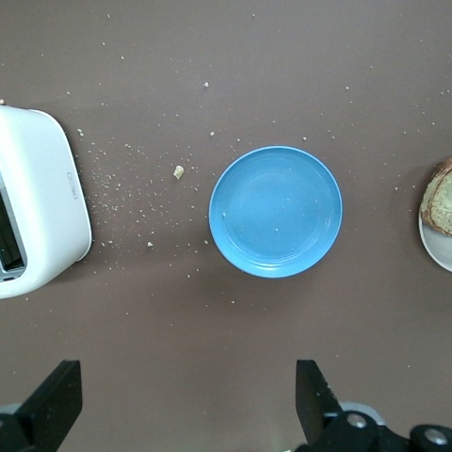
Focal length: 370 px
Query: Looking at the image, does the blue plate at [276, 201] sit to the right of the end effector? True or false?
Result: true
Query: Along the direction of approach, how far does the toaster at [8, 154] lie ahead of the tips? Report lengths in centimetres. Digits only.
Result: 23.8
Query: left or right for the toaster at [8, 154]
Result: left
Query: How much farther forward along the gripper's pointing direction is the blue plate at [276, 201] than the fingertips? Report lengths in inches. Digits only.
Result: 15.7
